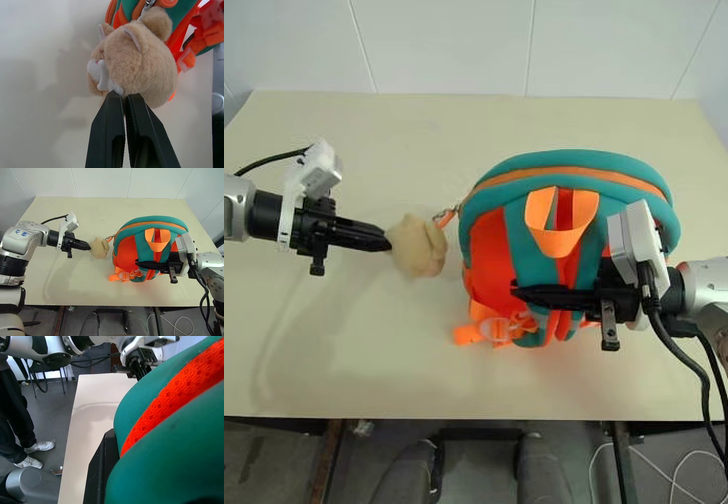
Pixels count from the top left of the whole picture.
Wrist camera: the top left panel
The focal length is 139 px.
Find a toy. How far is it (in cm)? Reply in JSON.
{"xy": [140, 66], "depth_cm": 8.6}
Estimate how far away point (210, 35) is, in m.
0.201
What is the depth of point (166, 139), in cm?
6.1
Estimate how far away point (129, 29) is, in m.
0.090
